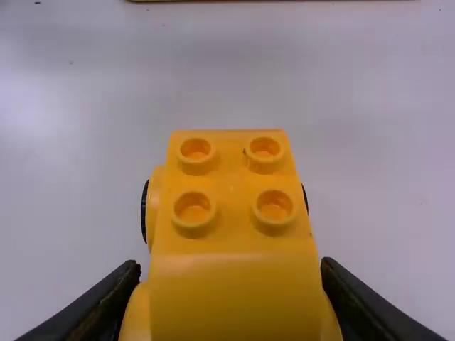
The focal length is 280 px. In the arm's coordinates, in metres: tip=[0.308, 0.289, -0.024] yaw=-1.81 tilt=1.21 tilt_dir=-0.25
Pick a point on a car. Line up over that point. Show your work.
Car: at (234, 238)
Going straight down, the gripper lands at: (230, 275)
Gap right in the image ≈ 0.001 m
Gap up in the image ≈ -0.008 m (measured parallel to the ground, though from here the point appears above the landing spot)
Image right, in the arm's axes = (cos(yaw), sin(yaw)) = (cos(-1.81), sin(-1.81)) = (-0.237, -0.972)
Image up, in the arm's axes = (-sin(yaw), cos(yaw)) = (0.972, -0.237)
Move = gap right × image right + gap up × image up = 0.001 × (-0.237, -0.972) + (-0.008) × (0.972, -0.237) = (-0.008, 0.001) m
Target = tip + move = (0.308, 0.289) + (-0.008, 0.001) = (0.300, 0.290) m
Distance to move = √((-0.008)² + 0.001²) = 0.008 m
Lined up before moving (within 0.02 m)? 0.008 < 0.02, so yes
